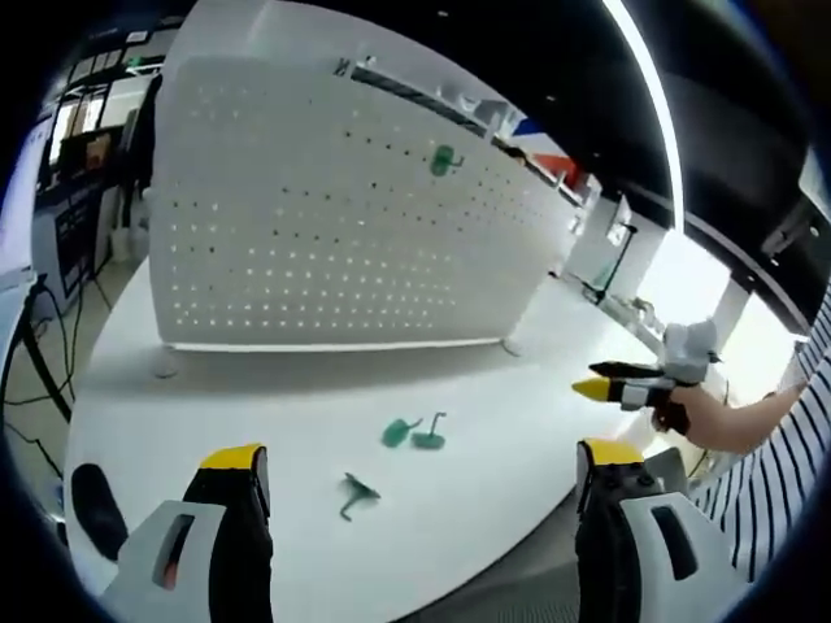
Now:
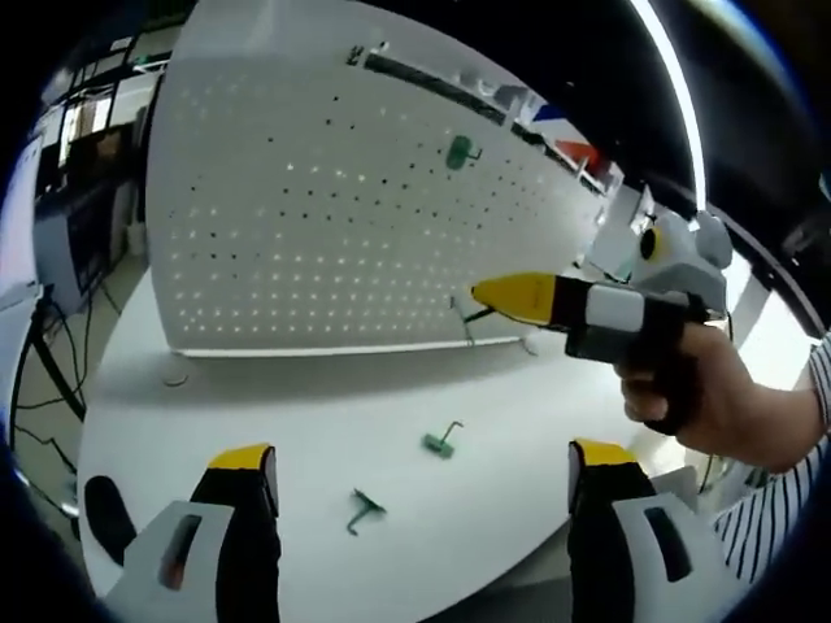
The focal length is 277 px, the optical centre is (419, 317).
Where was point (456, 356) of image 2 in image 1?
[439, 355]
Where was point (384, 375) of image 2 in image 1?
[371, 372]
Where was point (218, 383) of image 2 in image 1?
[210, 377]
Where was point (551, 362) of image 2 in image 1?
[531, 362]
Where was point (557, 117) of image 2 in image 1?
[536, 131]
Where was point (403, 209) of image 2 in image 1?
[390, 212]
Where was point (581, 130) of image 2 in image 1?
[559, 144]
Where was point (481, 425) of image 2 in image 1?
[467, 419]
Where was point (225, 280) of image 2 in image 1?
[221, 275]
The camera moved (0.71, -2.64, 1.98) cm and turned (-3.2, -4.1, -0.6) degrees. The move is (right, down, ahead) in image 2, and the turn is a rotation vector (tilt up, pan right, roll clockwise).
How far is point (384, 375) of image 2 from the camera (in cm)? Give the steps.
In image 1: (371, 372)
Lens distortion: small
Corrected for the turn = (371, 372) rotated by (3.2, 4.1, 0.6) degrees = (391, 355)
Disparity in y = 355 - 375 = -20 px
Pixels from centre = 355 - 317 = 38 px
Depth = (focal length * move down - pixels from centre * move ahead) / disparity = (277 * (-2.64) - 38 * 1.98) / (-20) = (-731.28 - 75.24) / (-20) = -806.52 / (-20) = 40.3 cm
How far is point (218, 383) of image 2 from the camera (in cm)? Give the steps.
In image 1: (210, 377)
Lens distortion: too large to triangulate
Estimated depth ~ 28.3 cm
